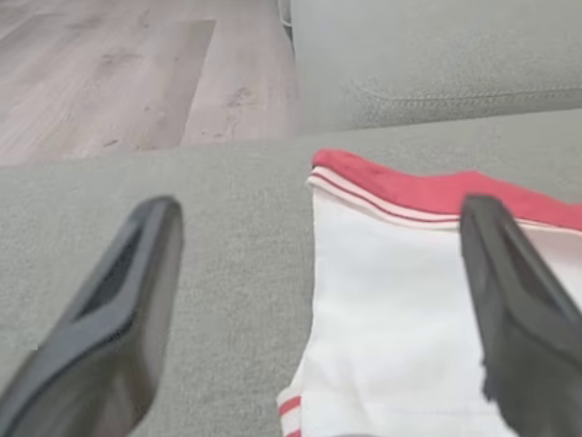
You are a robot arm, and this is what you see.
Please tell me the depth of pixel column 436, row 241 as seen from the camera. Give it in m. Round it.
0.27 meters
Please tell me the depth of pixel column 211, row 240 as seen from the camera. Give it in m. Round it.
0.35 meters
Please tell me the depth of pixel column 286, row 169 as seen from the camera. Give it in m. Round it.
0.42 meters
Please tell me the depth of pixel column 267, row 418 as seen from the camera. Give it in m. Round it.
0.25 meters
